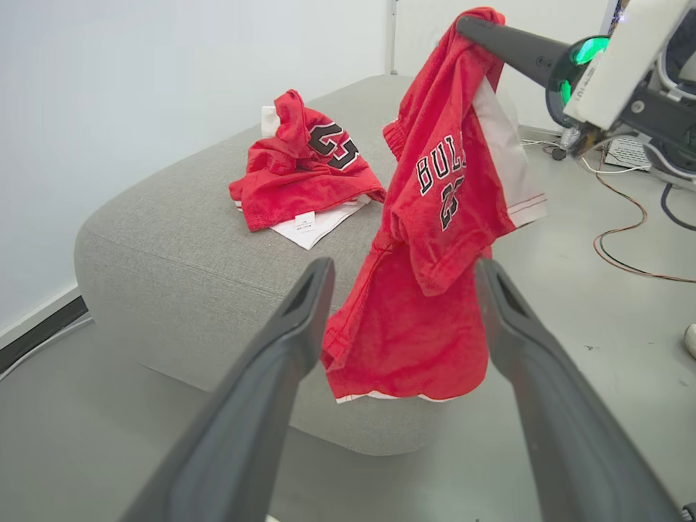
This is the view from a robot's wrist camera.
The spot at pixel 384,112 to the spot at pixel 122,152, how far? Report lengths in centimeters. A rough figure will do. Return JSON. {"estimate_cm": 55}
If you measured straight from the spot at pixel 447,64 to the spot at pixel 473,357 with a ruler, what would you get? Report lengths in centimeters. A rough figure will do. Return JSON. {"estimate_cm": 25}
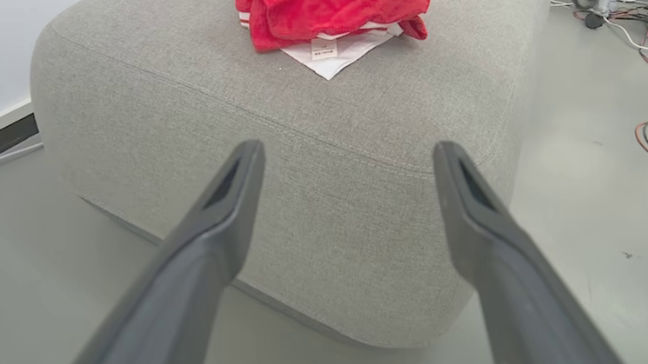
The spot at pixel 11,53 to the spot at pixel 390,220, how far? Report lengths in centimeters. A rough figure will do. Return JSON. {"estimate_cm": 68}
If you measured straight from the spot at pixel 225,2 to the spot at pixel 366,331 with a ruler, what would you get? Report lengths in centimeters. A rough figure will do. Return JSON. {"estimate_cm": 39}
